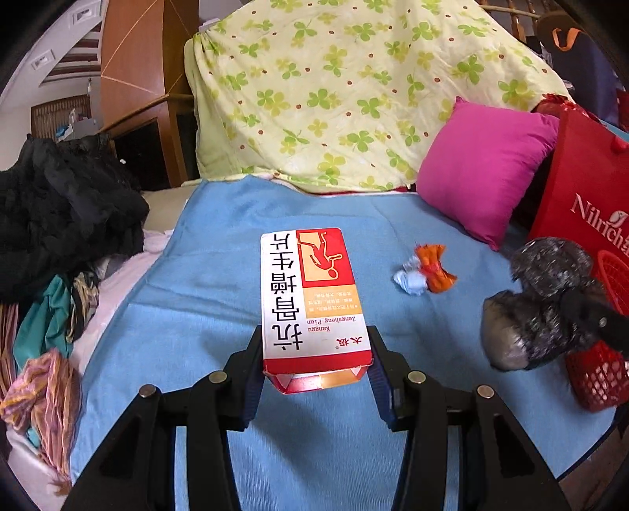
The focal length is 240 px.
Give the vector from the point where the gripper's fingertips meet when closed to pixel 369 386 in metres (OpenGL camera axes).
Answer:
(0.057, -0.084, -0.091)

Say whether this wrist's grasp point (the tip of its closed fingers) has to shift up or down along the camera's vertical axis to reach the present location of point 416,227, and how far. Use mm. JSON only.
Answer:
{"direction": "up", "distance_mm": 129}

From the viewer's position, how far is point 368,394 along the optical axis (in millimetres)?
215

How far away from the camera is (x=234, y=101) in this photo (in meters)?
0.723

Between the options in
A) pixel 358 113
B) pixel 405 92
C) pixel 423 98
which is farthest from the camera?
pixel 358 113

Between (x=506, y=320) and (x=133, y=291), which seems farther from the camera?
(x=133, y=291)

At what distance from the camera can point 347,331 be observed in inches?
3.99

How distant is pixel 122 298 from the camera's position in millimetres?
367

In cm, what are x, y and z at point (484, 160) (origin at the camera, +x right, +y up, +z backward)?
(36.8, 23.5, -38.3)

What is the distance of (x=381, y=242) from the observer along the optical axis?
441mm

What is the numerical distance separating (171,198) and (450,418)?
83.7cm

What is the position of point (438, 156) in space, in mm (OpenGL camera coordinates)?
(329, 301, -527)

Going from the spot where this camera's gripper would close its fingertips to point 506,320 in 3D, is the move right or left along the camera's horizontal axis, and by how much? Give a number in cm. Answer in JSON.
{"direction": "right", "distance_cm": 11.4}

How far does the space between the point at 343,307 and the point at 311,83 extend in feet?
3.224

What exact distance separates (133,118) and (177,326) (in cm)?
91.3

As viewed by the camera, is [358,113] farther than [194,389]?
Yes

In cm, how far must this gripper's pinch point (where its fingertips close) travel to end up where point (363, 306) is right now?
19.8

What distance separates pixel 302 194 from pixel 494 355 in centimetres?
64.9

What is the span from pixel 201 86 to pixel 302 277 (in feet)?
3.495

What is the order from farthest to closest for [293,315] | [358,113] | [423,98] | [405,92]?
[358,113] > [405,92] > [423,98] > [293,315]

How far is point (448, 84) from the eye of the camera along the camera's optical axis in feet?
1.684

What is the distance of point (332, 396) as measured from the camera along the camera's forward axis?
0.217m

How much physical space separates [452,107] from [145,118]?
1109 mm

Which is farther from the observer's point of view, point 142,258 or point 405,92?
point 405,92

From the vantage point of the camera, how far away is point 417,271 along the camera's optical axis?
30.7 centimetres

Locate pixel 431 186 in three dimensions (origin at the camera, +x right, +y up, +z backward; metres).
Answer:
(0.313, 0.223, -0.560)

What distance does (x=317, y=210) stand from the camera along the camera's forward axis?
608 mm
